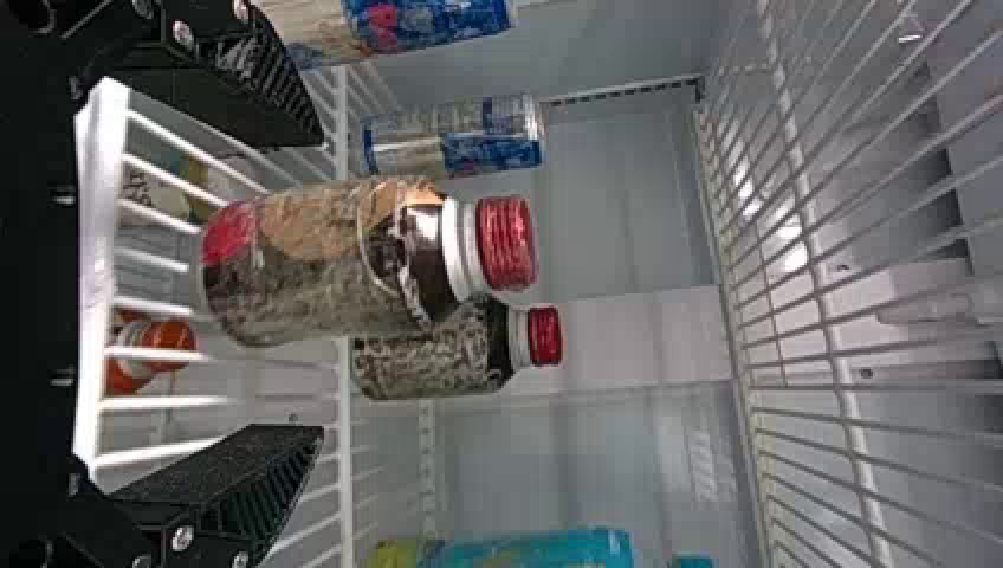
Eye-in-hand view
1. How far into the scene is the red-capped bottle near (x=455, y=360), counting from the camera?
Its depth is about 30.6cm.
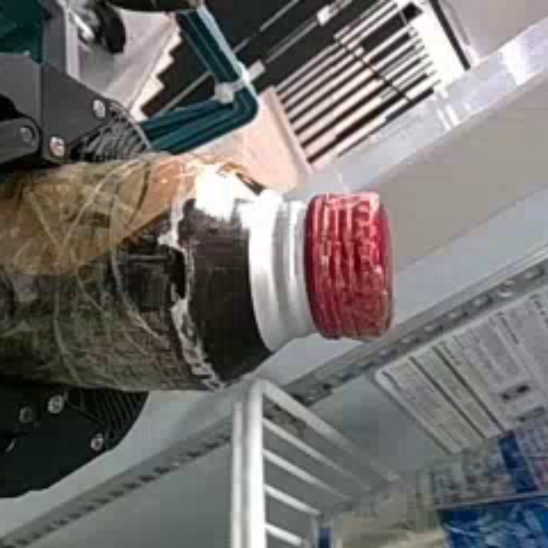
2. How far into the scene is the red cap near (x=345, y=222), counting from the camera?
Its depth is about 11.9cm.
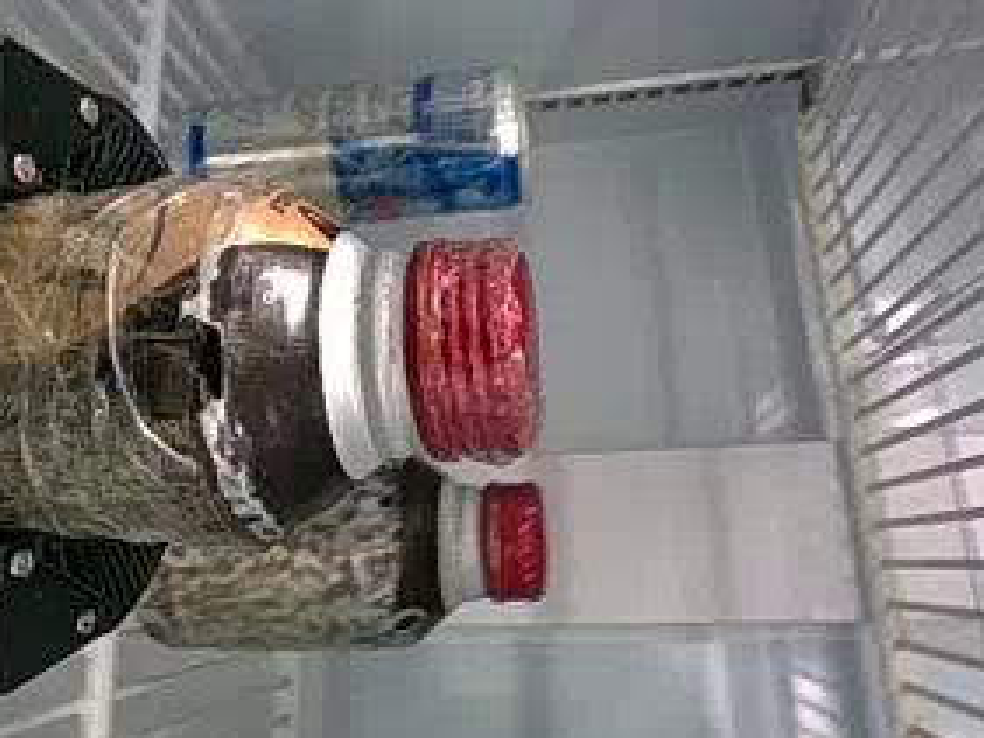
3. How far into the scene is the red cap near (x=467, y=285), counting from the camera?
Its depth is about 12.0cm.
